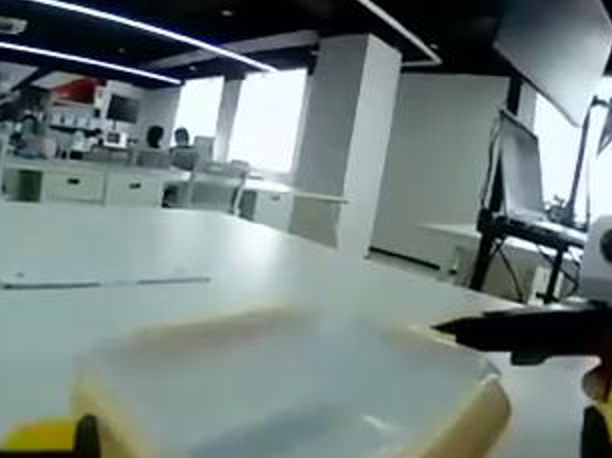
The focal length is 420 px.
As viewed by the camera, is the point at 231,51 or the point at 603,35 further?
the point at 231,51

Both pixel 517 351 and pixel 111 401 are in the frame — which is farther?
pixel 517 351

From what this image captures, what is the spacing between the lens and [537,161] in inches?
40.70

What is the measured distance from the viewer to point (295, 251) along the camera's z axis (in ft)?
2.982

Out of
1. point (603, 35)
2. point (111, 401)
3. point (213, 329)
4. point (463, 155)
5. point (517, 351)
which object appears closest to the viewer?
point (111, 401)

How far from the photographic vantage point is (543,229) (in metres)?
0.757

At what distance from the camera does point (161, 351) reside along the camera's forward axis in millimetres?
201

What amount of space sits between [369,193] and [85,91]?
4.637 m

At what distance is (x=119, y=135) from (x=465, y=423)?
19.510 feet

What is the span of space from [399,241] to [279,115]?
2.424m

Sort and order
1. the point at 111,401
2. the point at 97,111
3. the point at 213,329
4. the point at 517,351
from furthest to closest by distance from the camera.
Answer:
the point at 97,111 → the point at 517,351 → the point at 213,329 → the point at 111,401

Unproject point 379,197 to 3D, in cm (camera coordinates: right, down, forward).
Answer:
(95.4, -42.0, 545.7)

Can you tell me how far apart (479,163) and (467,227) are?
2.500m

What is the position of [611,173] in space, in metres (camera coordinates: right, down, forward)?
(3.373, -0.619, 3.756)

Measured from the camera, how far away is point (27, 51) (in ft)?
17.731

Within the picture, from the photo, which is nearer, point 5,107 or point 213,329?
point 213,329

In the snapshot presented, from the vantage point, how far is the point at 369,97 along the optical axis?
4.651m

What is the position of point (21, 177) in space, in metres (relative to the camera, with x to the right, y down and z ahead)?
(-1.765, -0.310, 2.151)

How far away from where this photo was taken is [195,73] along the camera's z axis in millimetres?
6327

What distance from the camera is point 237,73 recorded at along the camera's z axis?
240.00 inches

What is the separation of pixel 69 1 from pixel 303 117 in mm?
3534

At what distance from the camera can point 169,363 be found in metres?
0.204

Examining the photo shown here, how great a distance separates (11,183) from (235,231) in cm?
204.2
